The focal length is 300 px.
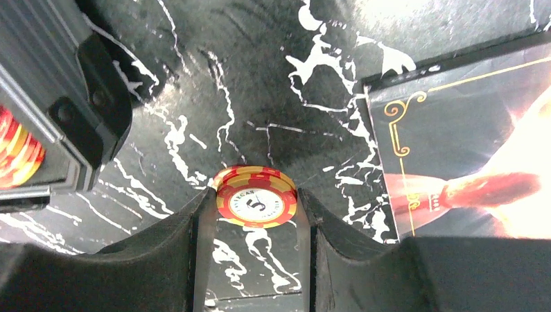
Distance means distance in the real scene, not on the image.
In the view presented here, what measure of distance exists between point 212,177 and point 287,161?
0.162 feet

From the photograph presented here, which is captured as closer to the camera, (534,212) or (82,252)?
(534,212)

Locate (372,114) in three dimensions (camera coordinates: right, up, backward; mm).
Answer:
(43, 18, -133)

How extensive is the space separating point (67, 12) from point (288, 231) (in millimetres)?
176

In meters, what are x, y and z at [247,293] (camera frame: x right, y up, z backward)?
(-0.028, -0.139, -0.299)

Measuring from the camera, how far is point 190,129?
161mm

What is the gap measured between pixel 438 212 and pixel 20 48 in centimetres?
19.8

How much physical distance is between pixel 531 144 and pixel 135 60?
183 millimetres

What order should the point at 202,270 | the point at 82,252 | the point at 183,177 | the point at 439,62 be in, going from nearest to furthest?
the point at 202,270
the point at 439,62
the point at 183,177
the point at 82,252

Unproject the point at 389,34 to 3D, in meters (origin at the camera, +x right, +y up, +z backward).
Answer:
(0.045, 0.048, -0.119)

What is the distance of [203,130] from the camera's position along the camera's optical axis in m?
0.16

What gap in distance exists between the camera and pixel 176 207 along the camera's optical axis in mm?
211

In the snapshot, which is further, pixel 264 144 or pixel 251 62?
pixel 264 144

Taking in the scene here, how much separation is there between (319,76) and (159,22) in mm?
71

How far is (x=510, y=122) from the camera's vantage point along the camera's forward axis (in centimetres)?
12.9

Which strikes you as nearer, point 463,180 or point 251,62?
point 251,62

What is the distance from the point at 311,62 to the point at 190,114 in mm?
66

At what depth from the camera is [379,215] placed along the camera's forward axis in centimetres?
19.6

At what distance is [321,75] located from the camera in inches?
5.24

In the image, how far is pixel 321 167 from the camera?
17.1 centimetres

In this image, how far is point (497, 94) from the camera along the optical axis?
122 mm

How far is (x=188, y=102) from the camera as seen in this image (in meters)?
0.15

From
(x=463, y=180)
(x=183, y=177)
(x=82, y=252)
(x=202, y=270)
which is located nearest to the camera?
(x=202, y=270)
